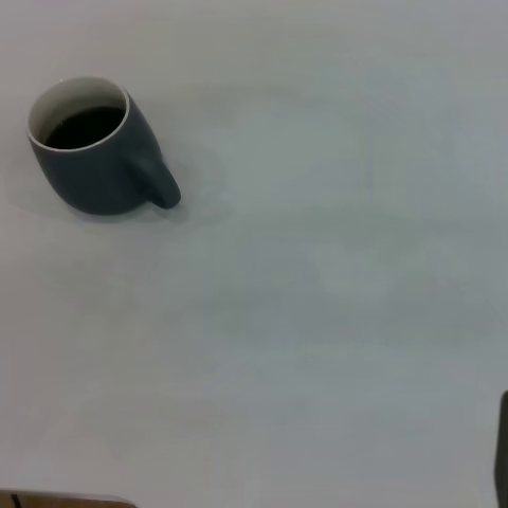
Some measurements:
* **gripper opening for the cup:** 0.092 metres.
